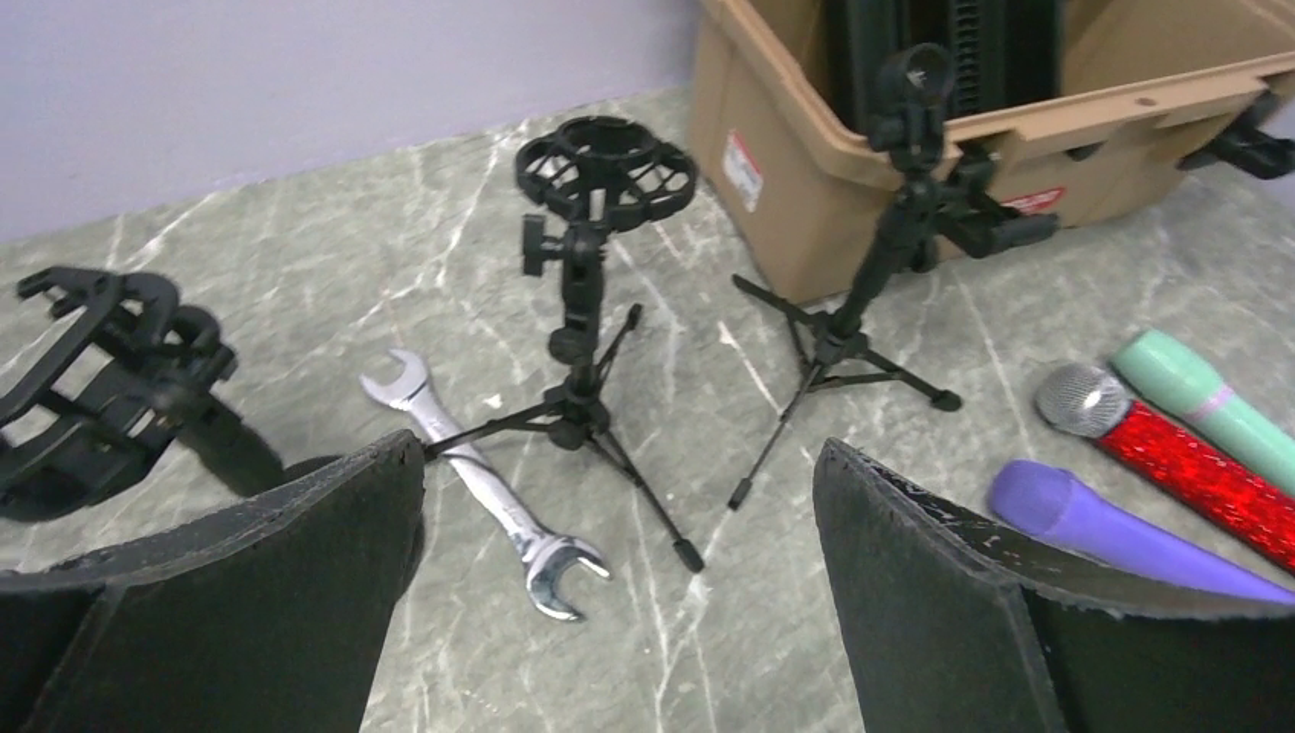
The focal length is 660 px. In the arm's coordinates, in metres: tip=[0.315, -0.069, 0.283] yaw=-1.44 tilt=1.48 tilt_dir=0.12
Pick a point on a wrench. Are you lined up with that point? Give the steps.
Wrench: at (550, 550)
Going straight down, the gripper lands at: (598, 667)
Gap right in the picture ≈ -0.032 m
Gap up in the picture ≈ 0.064 m
Picture right, in the arm's axes = (cos(yaw), sin(yaw)) = (cos(-1.44), sin(-1.44)) = (0.130, -0.991)
Picture up, in the arm's axes = (-sin(yaw), cos(yaw)) = (0.991, 0.130)
Move = gap right × picture right + gap up × picture up = -0.032 × (0.130, -0.991) + 0.064 × (0.991, 0.130) = (0.059, 0.040) m
New position = tip + move = (0.315, -0.069) + (0.059, 0.040) = (0.374, -0.029) m
Distance to move = √(0.059² + 0.040²) = 0.071 m
Lined up (within 0.02 m)? 0.071 ≥ 0.02, so no
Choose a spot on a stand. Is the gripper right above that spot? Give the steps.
Stand: at (587, 168)
Going straight down, the gripper lands at: (598, 667)
Gap right in the picture ≈ -0.019 m
Gap up in the picture ≈ 0.196 m
Picture right, in the arm's axes = (cos(yaw), sin(yaw)) = (cos(-1.44), sin(-1.44)) = (0.130, -0.991)
Picture up, in the arm's axes = (-sin(yaw), cos(yaw)) = (0.991, 0.130)
Move = gap right × picture right + gap up × picture up = -0.019 × (0.130, -0.991) + 0.196 × (0.991, 0.130) = (0.192, 0.044) m
New position = tip + move = (0.315, -0.069) + (0.192, 0.044) = (0.507, -0.025) m
Distance to move = √(0.192² + 0.044²) = 0.197 m
Lined up (within 0.02 m)? 0.197 ≥ 0.02, so no
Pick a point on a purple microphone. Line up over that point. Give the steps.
Purple microphone: at (1045, 503)
Going straight down, the gripper lands at: (598, 667)
Gap right in the picture ≈ 0.271 m
Gap up in the picture ≈ 0.093 m
Picture right, in the arm's axes = (cos(yaw), sin(yaw)) = (cos(-1.44), sin(-1.44)) = (0.130, -0.991)
Picture up, in the arm's axes = (-sin(yaw), cos(yaw)) = (0.991, 0.130)
Move = gap right × picture right + gap up × picture up = 0.271 × (0.130, -0.991) + 0.093 × (0.991, 0.130) = (0.127, -0.256) m
New position = tip + move = (0.315, -0.069) + (0.127, -0.256) = (0.442, -0.325) m
Distance to move = √(0.127² + (-0.256)²) = 0.286 m
Lined up before moving (within 0.02 m)? 0.286 ≥ 0.02, so no
